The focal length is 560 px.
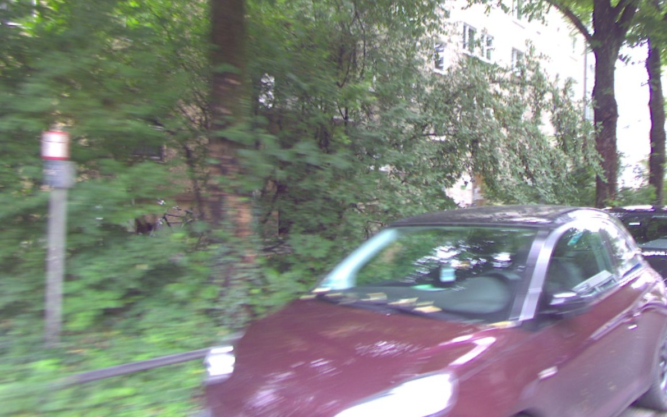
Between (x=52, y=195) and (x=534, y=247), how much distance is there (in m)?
3.97

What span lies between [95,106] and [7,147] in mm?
823

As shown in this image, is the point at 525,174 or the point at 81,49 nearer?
the point at 81,49

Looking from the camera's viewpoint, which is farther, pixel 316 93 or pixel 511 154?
pixel 511 154

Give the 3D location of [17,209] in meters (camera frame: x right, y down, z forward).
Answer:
(-2.52, 0.00, 4.64)

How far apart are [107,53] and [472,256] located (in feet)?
11.7

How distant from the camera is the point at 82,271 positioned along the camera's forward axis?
4978mm

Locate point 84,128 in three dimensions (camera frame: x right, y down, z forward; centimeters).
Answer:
(-206, -64, 478)

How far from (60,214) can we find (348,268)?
2270 mm

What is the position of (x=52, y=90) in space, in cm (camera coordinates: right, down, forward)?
(-266, -109, 548)

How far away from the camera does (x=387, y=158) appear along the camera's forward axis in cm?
774

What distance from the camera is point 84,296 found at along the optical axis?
5273 mm

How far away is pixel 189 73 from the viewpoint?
5669 mm

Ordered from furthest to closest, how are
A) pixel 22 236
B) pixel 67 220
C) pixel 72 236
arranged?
pixel 22 236 > pixel 72 236 > pixel 67 220

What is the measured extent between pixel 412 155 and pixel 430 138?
65.5 inches

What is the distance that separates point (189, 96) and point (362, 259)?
2717 mm

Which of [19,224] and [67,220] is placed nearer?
[67,220]

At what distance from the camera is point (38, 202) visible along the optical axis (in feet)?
15.2

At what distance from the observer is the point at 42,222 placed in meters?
5.23

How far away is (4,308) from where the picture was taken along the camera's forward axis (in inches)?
198

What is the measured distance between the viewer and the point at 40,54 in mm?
6089

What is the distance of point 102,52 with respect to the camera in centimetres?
499

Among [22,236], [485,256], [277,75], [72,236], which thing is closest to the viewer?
[485,256]
